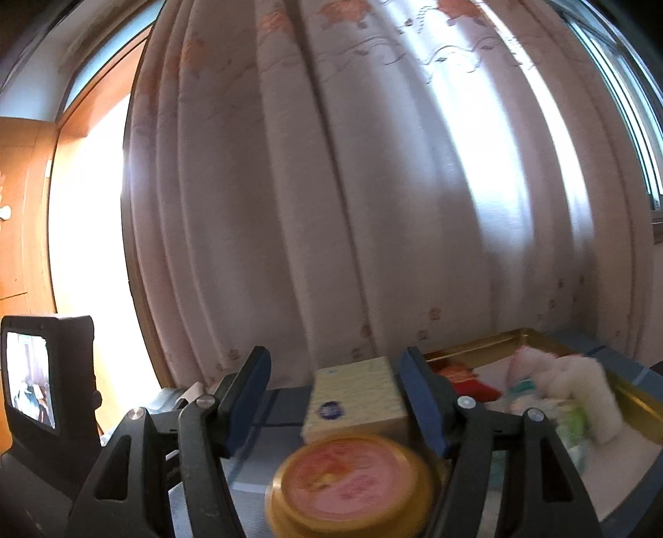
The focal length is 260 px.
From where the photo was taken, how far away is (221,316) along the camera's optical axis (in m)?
0.34

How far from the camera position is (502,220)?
30.3 cm

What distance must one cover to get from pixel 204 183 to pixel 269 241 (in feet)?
0.42

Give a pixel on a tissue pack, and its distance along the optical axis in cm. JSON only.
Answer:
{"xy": [356, 397], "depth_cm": 23.0}

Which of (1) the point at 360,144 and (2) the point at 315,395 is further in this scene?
(1) the point at 360,144

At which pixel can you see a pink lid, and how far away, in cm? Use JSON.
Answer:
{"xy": [352, 482], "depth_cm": 12.7}

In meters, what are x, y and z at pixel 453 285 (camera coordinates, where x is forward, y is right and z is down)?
(0.321, 0.164, 0.002)

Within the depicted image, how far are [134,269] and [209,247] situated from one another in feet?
0.92

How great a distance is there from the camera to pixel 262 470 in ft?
0.65

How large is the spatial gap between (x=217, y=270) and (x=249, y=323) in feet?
0.30

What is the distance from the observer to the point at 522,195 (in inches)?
11.32

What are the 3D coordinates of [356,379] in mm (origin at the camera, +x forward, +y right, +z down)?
(265, 26, 104)

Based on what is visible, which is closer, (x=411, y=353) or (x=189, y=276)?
(x=411, y=353)

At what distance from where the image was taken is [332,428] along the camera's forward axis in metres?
0.19

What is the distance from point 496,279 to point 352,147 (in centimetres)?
27.5

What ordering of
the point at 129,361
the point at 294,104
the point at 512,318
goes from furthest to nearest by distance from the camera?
1. the point at 129,361
2. the point at 512,318
3. the point at 294,104

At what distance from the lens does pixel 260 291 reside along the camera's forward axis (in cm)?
34.9

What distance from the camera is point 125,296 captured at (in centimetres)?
57.8

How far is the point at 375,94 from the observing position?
275mm

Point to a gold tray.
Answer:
[634,393]
